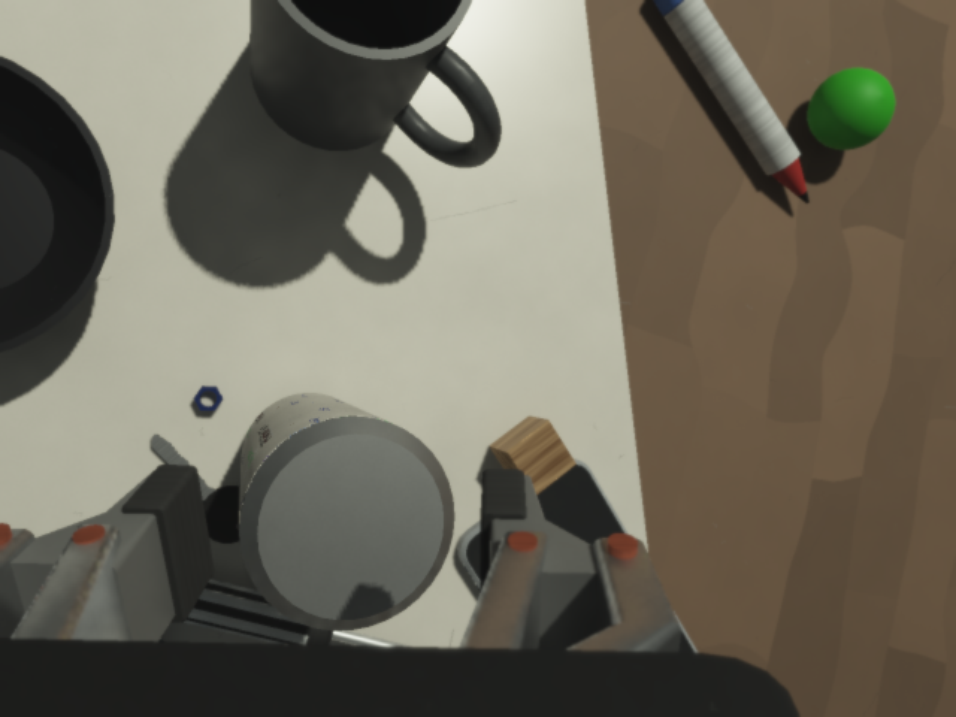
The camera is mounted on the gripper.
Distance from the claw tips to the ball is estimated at 0.335m.
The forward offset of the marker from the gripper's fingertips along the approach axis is 0.262m.
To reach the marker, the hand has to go right.
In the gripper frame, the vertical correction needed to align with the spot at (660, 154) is 0.043m up.
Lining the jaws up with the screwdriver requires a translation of 0.061m to the left and 0.118m down.
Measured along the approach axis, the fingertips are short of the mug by 0.130m.
